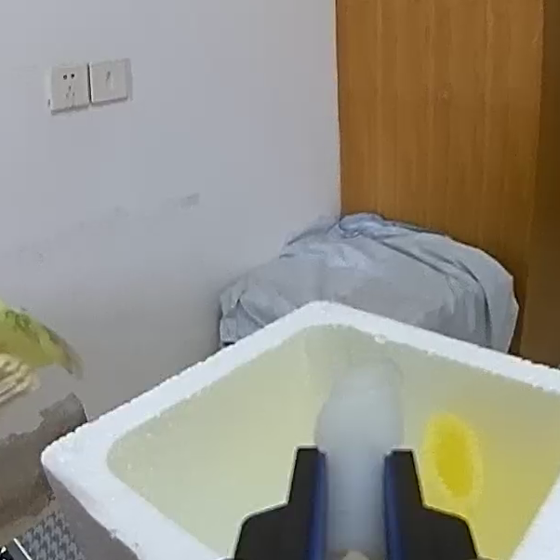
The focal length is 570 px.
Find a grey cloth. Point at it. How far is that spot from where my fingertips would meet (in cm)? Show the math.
Where the fingertips would meet: at (359, 476), depth ~ 12.9 cm
Grey cloth: at (397, 271), depth ~ 136.1 cm
Forward = object depth - fingertip depth = 136.1 - 12.9 = 123.2 cm
Right of the fingertips ~ 10.2 cm
Down from the fingertips ~ -15.0 cm
Total distance = sqrt(forward**2 + right**2 + down**2) = sqrt(123.2**2 + 10.2**2 + (-15.0)**2) = 124.5 cm
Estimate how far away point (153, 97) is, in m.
1.070
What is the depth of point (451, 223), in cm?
147.7
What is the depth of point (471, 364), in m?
0.251
